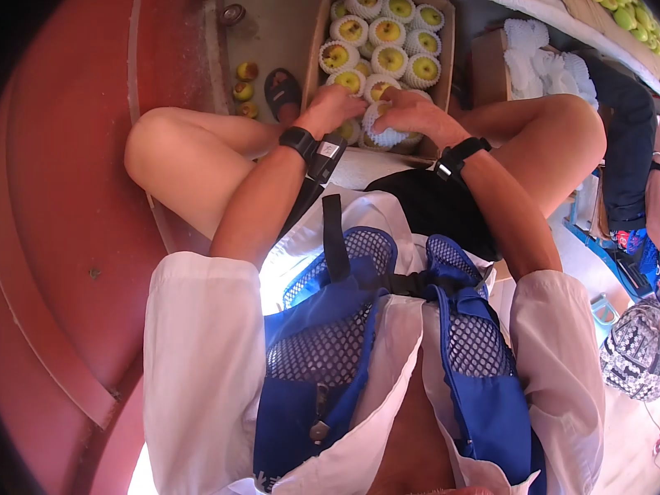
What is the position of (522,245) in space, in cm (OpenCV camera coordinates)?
(23.2, -0.5, 24.2)

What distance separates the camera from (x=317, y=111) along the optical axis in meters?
0.34

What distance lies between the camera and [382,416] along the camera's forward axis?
0.345 ft

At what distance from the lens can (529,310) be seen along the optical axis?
19.8 centimetres

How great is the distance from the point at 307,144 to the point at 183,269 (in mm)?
231

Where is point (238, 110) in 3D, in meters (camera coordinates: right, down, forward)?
(-0.268, -0.392, 0.617)

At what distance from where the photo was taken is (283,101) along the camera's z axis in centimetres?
59.7

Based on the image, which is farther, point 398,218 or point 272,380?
point 398,218

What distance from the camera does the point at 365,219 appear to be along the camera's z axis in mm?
393

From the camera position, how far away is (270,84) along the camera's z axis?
0.58 m

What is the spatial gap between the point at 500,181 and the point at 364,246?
0.660ft

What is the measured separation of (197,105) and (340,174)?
17.74 inches

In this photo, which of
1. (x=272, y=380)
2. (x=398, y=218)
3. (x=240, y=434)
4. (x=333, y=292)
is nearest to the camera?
(x=240, y=434)

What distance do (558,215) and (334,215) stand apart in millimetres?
915

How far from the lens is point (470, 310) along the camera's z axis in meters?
0.22

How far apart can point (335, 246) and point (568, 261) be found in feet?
3.57

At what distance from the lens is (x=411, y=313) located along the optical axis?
181 mm

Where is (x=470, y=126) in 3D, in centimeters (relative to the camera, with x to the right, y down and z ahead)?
(27.5, -24.7, 40.8)

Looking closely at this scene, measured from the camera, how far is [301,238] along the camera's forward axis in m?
0.39

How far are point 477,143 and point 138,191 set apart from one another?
1.702ft

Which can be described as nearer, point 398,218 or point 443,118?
point 443,118

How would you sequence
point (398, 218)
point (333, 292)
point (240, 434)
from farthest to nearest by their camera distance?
point (398, 218) → point (333, 292) → point (240, 434)
